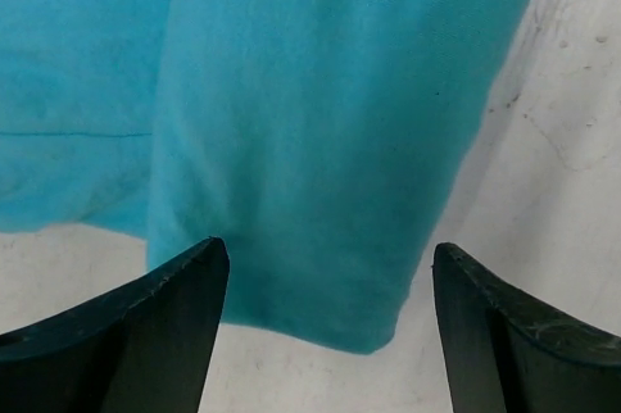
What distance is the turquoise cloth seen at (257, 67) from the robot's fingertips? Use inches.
2.3 in
